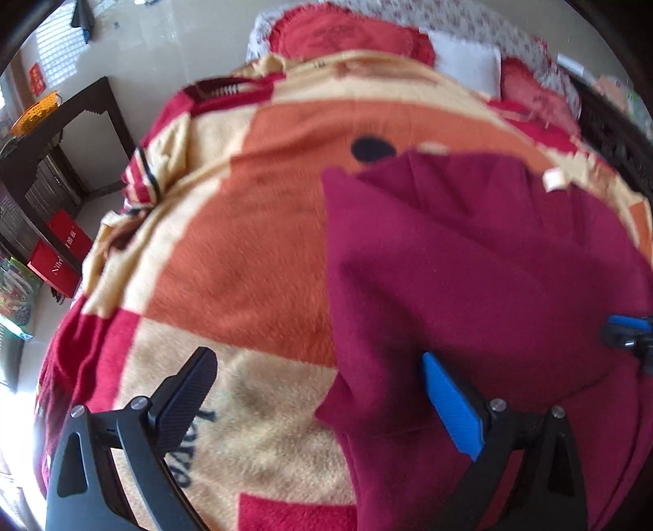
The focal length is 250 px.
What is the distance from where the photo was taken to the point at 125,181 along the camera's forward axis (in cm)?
20.0

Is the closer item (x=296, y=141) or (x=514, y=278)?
(x=514, y=278)

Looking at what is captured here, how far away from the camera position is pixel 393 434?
0.309 ft

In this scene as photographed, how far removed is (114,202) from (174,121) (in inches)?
61.53

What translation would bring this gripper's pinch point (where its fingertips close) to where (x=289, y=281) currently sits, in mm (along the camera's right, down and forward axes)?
(-14, -34, 8)

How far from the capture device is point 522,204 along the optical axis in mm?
140

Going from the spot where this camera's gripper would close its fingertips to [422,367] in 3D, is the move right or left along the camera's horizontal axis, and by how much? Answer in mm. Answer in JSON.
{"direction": "right", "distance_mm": 49}

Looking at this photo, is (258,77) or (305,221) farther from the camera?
(258,77)

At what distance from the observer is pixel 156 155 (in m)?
0.204

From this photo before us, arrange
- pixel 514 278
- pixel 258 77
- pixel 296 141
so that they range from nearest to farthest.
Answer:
pixel 514 278, pixel 296 141, pixel 258 77

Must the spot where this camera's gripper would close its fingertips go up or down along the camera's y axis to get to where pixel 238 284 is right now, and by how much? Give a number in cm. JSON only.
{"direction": "up", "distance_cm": 3.2}

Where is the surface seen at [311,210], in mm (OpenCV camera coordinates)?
(-3, -46, 162)

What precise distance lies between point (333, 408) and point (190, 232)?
0.138 metres

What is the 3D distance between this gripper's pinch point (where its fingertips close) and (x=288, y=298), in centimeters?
2.8

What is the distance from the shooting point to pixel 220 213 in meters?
0.159

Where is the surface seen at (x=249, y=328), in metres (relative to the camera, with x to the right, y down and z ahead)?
(-0.035, 0.026, 0.126)

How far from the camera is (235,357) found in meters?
0.120

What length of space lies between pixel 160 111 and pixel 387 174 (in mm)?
1473

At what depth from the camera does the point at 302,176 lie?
0.569 feet

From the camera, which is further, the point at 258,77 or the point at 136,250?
the point at 258,77

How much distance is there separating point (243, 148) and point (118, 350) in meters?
0.183

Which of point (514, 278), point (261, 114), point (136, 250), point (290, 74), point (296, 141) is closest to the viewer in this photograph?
point (514, 278)

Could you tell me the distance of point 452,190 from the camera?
0.149 metres

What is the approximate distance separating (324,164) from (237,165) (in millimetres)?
70

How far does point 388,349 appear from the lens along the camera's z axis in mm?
98

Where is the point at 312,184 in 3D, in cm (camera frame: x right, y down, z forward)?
(-0.2, -6.8, 17.1)

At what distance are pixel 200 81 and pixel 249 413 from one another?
0.436 meters
